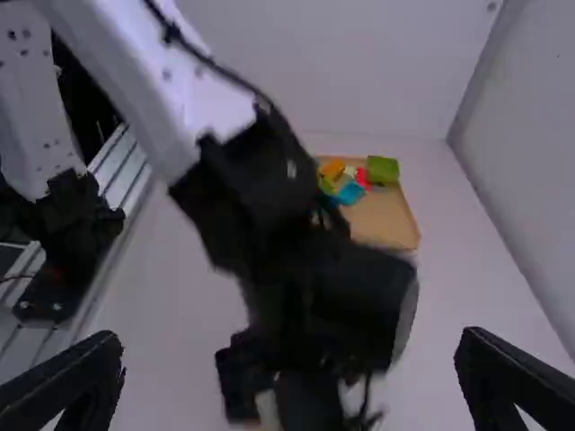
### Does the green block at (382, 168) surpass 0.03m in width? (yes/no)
Yes.

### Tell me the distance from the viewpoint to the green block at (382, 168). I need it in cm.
72.0cm.

